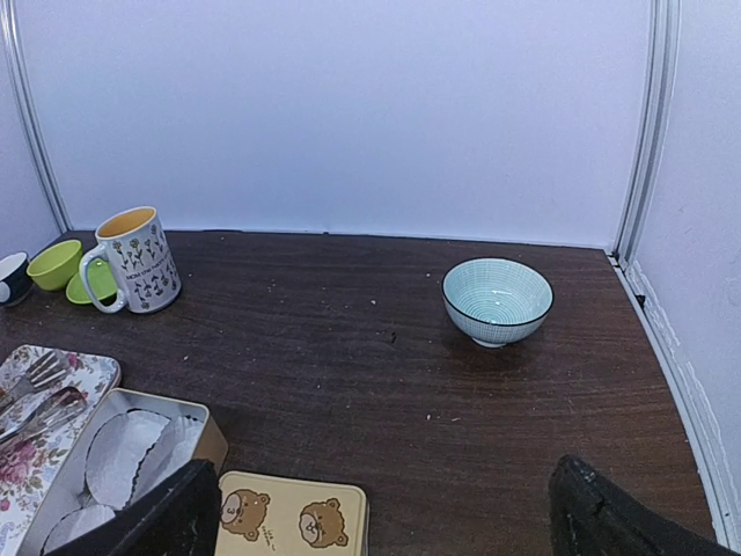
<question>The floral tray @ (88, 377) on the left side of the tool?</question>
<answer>yes</answer>
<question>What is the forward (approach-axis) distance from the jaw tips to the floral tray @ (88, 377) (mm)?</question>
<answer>215 millimetres from the fingertips.</answer>
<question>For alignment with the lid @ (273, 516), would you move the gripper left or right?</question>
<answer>Left, that's it.</answer>
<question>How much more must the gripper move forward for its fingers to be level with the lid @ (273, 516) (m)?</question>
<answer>Something like 0.087 metres.</answer>
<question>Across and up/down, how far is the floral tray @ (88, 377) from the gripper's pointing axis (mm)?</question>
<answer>It's 330 millimetres to the left and 161 millimetres down.</answer>
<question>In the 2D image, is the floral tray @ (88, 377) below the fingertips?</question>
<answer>No.</answer>
